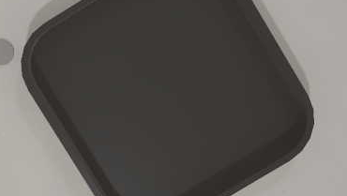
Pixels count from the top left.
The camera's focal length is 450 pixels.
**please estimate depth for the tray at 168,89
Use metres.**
0.405 metres from the camera.

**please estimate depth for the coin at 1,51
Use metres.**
0.373 metres from the camera.

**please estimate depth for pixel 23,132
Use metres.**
0.391 metres from the camera.

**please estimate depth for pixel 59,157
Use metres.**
0.401 metres from the camera.

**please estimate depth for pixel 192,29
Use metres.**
0.400 metres from the camera.

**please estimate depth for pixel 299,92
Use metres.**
0.407 metres from the camera.

